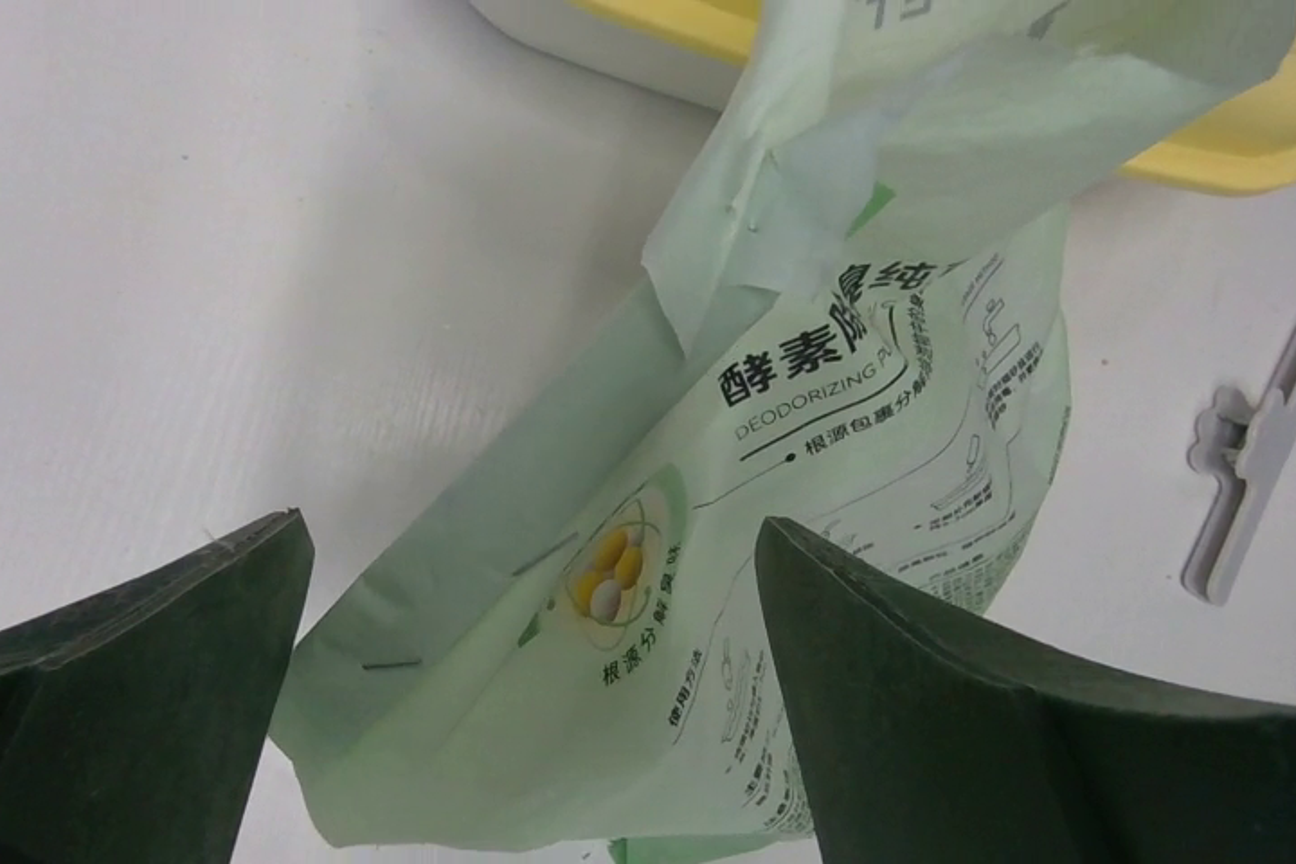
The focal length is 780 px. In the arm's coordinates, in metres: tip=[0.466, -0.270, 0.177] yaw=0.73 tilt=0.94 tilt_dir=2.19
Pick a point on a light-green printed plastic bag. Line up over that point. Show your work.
Light-green printed plastic bag: at (530, 702)
Going straight down, the gripper lands at: (534, 527)
Error right in the image ≈ -0.001 m
Error up in the image ≈ -0.034 m
Image right, in the arm's axes = (cos(yaw), sin(yaw)) = (cos(0.73), sin(0.73)) = (0.745, 0.667)
Image up, in the arm's axes = (-sin(yaw), cos(yaw)) = (-0.667, 0.745)
Move = error right * image right + error up * image up = -0.001 * (0.745, 0.667) + (-0.034) * (-0.667, 0.745) = (0.022, -0.026) m
Goal = tip + move = (0.466, -0.270) + (0.022, -0.026) = (0.488, -0.296) m
Distance to move = sqrt(0.022^2 + (-0.026)^2) = 0.034 m
Lined up before moving (within 0.02 m)? 0.034 >= 0.02, so no
